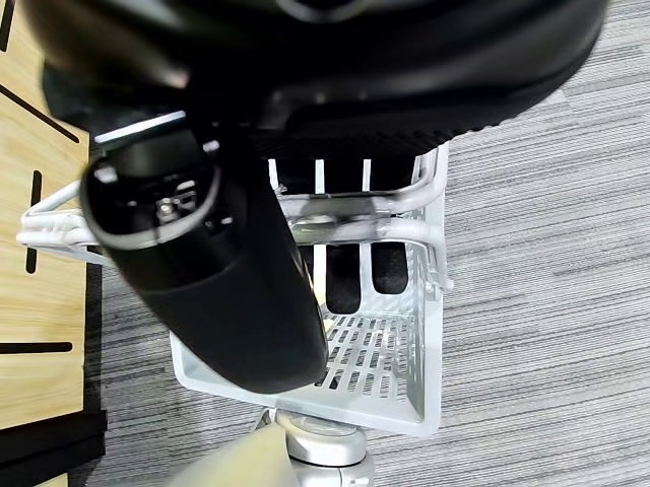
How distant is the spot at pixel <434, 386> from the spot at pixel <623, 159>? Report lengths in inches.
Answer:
27.7 in
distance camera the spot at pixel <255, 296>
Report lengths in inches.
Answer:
2.4 in
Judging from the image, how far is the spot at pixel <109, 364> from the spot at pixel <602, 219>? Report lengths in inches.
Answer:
40.2 in
